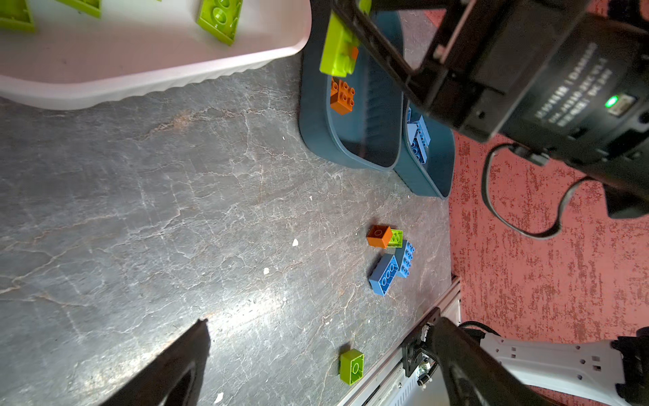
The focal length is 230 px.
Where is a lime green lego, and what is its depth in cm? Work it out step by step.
Position in the image: (336, 62)
Endpoints: (324, 42), (354, 48)
Size in pixels = √((354 − 324)² + (48 − 42)²) = 31 px
Physical size ≈ 2.1 cm
Depth = focal length × physical size / size in pixels = 230 × 2.1 / 31 = 15.6 cm
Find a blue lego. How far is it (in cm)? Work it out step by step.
Position in the image: (384, 274)
Endpoints: (374, 291), (394, 256)
Size in pixels = √((394 − 374)² + (291 − 256)²) = 40 px
Physical size ≈ 7.2 cm
Depth = focal length × physical size / size in pixels = 230 × 7.2 / 40 = 41.4 cm
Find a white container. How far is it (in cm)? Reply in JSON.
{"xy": [86, 61], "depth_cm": 15.9}
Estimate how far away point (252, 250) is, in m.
0.247
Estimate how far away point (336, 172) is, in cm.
34.4
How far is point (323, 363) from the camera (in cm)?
31.9
